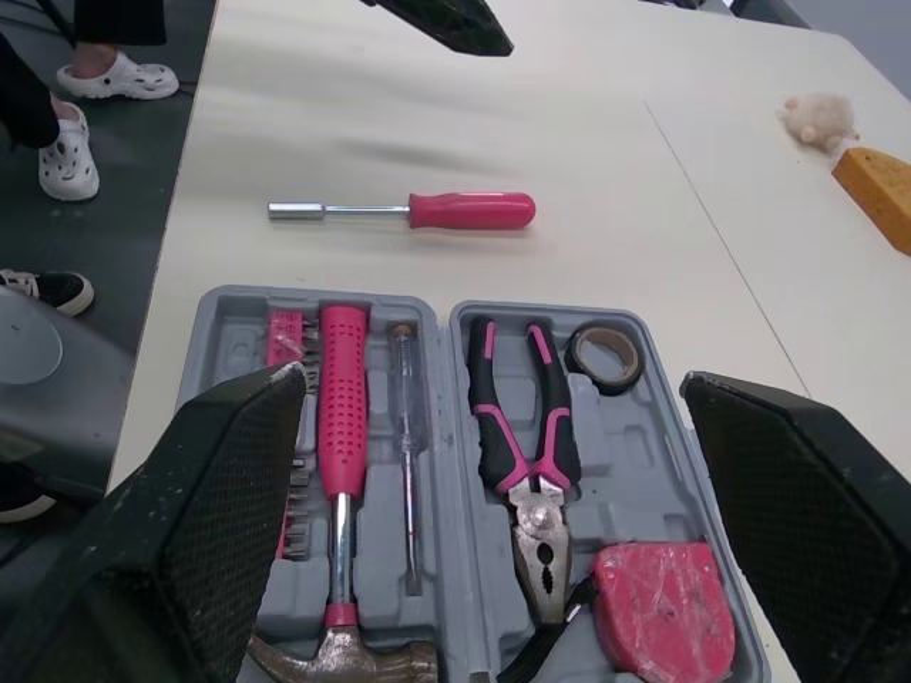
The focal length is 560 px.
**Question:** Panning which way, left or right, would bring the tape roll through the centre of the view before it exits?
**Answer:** right

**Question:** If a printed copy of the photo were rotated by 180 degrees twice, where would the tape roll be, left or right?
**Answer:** right

